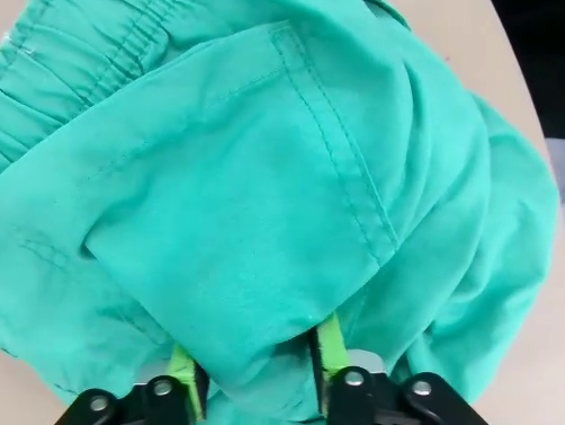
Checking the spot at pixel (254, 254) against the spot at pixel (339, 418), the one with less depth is the spot at pixel (339, 418).
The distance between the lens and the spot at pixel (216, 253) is 0.119 meters.
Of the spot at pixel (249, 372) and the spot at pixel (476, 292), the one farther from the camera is the spot at pixel (476, 292).
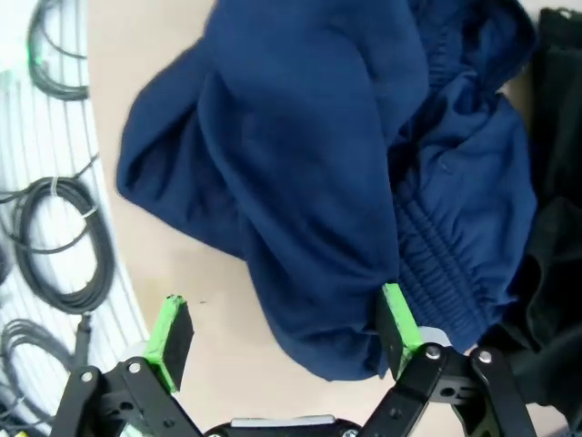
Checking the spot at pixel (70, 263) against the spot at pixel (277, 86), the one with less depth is the spot at pixel (277, 86).
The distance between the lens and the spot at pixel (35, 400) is 0.419 meters.
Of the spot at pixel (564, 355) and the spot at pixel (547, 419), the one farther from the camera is the spot at pixel (547, 419).
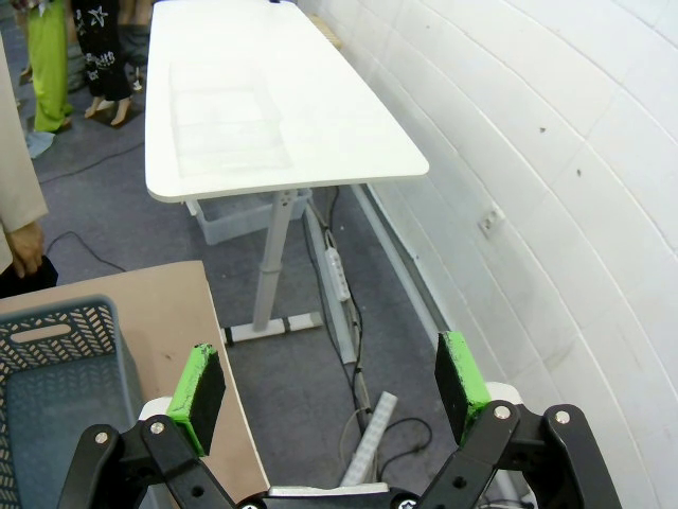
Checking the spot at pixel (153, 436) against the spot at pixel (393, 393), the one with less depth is the spot at pixel (153, 436).
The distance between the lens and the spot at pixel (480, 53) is 1.153 meters.
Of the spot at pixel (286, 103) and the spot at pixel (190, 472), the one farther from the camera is the spot at pixel (286, 103).
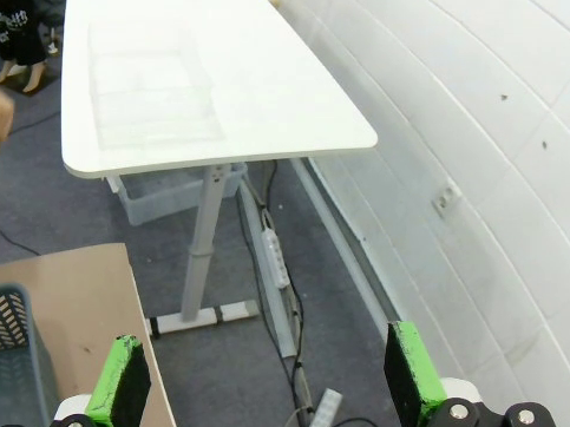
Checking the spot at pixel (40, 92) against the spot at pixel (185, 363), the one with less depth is the spot at pixel (185, 363).
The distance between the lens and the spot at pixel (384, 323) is 1.598 meters.
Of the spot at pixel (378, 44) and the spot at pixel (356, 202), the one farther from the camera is the spot at pixel (356, 202).
